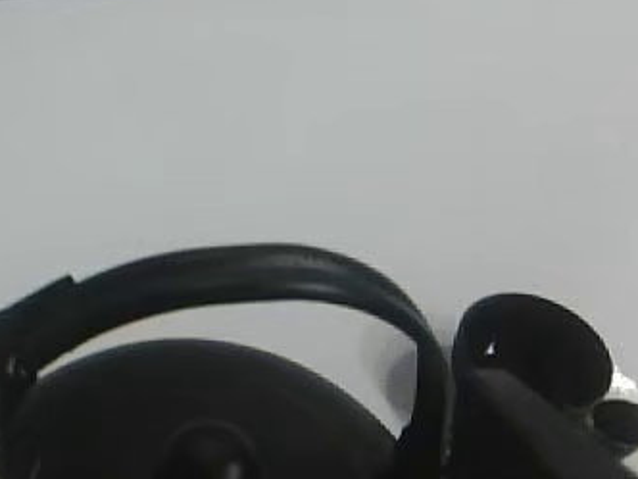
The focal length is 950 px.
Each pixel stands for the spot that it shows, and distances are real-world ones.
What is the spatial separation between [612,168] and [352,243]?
149 mm

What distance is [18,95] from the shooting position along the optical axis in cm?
47.8

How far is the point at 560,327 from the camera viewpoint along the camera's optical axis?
0.368 meters

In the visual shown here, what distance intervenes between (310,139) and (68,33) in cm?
15.9

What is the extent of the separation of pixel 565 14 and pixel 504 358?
0.308m

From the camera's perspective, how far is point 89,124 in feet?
1.537

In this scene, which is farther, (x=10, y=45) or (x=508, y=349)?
(x=10, y=45)

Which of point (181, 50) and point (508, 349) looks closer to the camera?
point (508, 349)

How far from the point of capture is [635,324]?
0.415 meters

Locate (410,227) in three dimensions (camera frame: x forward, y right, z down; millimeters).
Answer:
(442, 42, -5)

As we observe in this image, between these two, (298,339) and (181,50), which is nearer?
(298,339)

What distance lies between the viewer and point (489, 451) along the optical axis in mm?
108

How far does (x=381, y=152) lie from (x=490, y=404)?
1.233 ft

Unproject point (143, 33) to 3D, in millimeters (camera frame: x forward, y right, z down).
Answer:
(534, -101, -118)

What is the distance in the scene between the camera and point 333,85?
51.8cm

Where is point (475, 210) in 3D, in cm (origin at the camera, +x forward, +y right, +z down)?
(45.6, 7.3, -1.4)

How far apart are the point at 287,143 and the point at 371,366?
0.147 metres

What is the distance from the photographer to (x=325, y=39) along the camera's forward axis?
55.2cm

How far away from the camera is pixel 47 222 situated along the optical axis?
414mm

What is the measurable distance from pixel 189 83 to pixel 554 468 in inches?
16.95

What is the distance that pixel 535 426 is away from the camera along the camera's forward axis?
10.5 centimetres
